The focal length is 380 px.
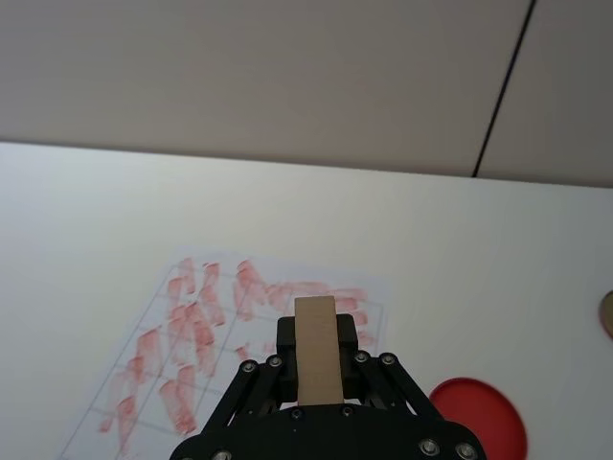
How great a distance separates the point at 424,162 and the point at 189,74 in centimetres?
26.8

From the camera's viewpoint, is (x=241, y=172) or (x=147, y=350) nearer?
(x=147, y=350)

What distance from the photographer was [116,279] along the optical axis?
1.135 feet

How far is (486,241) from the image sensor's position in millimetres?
355

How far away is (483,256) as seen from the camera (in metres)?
0.34

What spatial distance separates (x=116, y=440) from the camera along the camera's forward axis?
0.26 meters

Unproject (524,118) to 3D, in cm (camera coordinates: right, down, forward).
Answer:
(21.0, -10.7, 35.8)

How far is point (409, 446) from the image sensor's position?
10.7 centimetres

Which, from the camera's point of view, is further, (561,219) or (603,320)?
(561,219)

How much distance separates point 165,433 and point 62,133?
16.06 inches

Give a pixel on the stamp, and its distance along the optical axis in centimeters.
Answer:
[316,361], 14.7 centimeters

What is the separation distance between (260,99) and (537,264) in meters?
0.31

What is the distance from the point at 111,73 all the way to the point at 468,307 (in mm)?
425

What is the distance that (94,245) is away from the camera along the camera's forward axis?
374mm

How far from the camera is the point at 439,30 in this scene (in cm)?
31.4

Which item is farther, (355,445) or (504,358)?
(504,358)

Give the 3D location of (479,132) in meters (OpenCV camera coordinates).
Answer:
(0.176, -0.098, 0.378)

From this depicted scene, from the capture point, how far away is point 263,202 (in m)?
0.40
